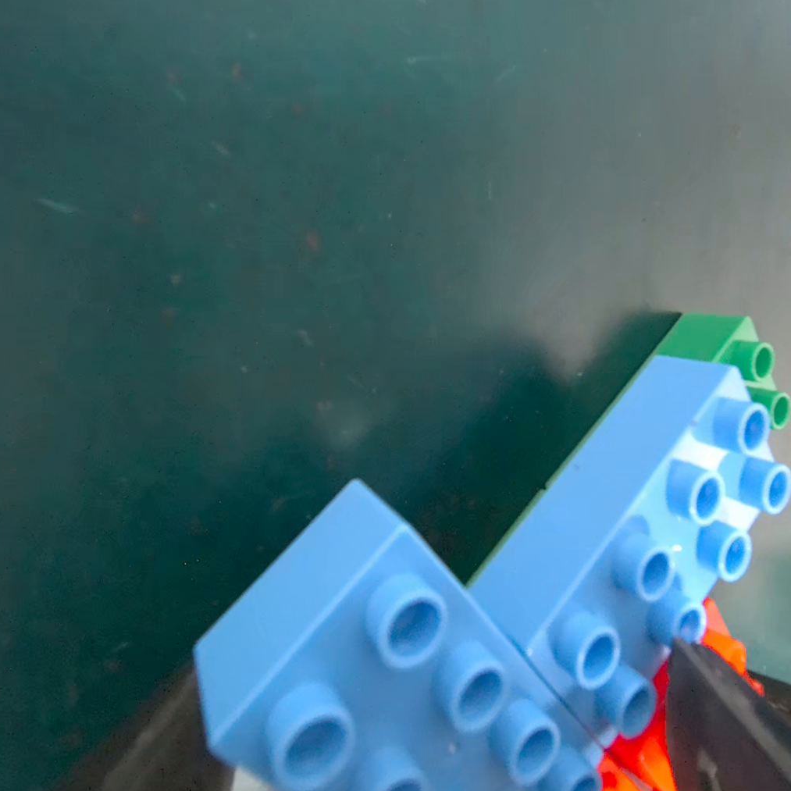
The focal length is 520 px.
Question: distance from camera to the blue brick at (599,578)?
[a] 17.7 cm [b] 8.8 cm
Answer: [b] 8.8 cm

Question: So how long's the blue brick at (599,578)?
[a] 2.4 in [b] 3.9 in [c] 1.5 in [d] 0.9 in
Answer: [a] 2.4 in

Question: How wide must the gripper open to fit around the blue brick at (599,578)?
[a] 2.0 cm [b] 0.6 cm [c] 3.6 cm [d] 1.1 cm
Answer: [c] 3.6 cm

